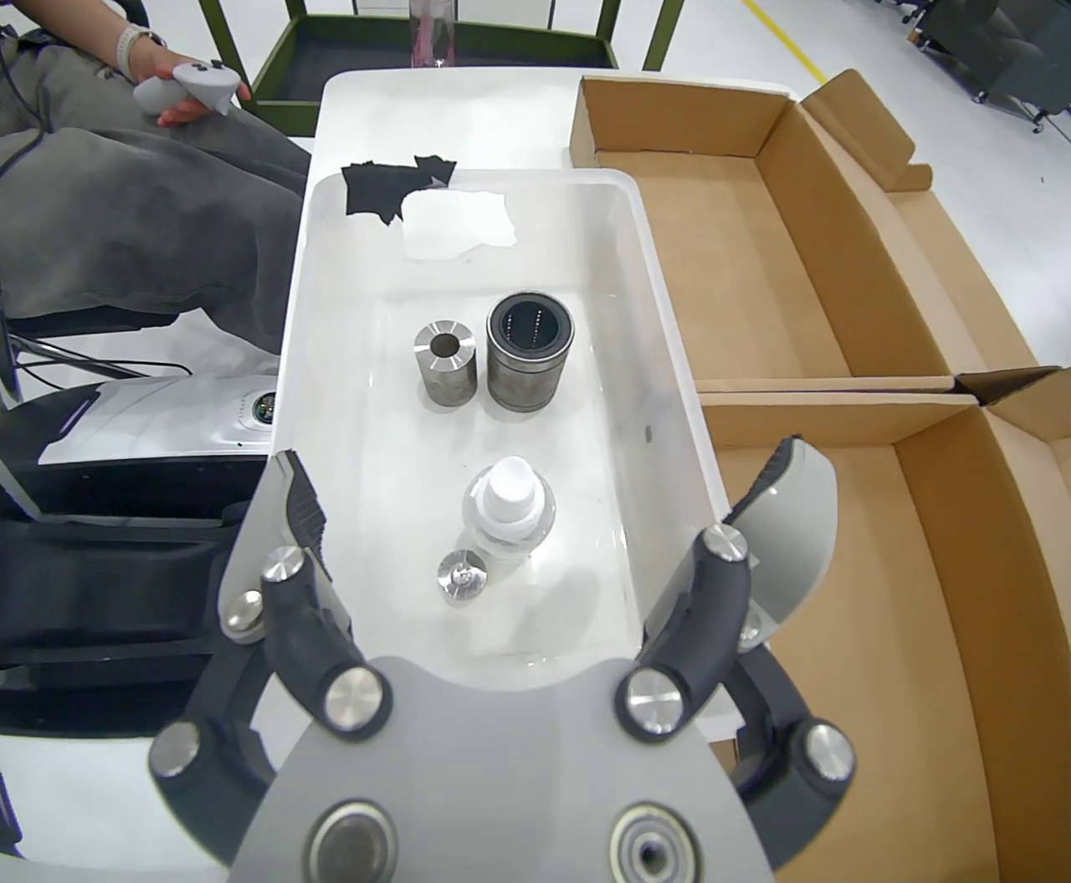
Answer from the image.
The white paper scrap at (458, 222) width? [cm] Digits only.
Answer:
4.4
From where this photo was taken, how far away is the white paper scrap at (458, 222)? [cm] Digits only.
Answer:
26.4
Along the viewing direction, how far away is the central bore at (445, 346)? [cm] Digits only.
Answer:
25.6
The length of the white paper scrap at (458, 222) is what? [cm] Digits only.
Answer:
7.3
